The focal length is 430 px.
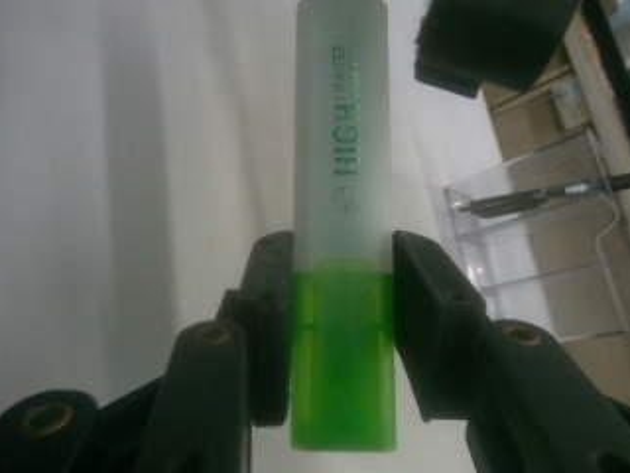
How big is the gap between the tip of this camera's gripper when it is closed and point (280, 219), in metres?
0.079

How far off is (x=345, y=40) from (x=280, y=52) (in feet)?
0.480

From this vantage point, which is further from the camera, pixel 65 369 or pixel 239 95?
pixel 239 95

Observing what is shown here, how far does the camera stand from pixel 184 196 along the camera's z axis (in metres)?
0.153

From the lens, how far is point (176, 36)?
0.564 feet

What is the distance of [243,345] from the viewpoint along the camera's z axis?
0.209ft

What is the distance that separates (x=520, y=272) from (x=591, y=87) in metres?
1.160

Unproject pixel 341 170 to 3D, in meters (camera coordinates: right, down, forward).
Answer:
(0.005, -0.013, 0.086)

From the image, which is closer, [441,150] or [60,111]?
[60,111]

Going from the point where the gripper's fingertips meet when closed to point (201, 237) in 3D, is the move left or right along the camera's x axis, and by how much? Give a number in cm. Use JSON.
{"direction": "left", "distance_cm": 4.7}

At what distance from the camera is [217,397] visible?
0.054 metres

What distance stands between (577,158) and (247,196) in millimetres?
219

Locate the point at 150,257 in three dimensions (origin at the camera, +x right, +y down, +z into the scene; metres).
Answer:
(-0.053, 0.007, 0.136)

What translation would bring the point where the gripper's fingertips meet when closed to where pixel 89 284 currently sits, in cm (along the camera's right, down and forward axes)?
(-7.0, 0.7, 0.7)

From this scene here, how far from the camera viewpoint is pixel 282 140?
20.4cm

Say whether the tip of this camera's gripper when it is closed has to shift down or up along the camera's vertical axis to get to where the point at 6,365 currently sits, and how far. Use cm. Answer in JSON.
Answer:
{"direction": "down", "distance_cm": 2.4}

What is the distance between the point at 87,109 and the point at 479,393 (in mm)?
136

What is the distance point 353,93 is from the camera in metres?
0.089

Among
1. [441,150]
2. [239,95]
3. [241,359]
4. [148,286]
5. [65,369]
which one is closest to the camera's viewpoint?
[241,359]

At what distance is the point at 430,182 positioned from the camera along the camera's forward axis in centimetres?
32.0

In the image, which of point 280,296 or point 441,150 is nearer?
point 280,296

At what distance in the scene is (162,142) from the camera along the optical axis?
15.2cm

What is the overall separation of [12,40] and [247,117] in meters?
0.089

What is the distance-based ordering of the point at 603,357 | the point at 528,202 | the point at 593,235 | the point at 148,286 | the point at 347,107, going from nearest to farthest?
the point at 347,107
the point at 148,286
the point at 593,235
the point at 528,202
the point at 603,357

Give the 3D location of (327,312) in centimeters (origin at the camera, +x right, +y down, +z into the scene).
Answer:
(0.2, 1.4, 7.9)

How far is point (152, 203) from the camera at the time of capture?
0.142 m
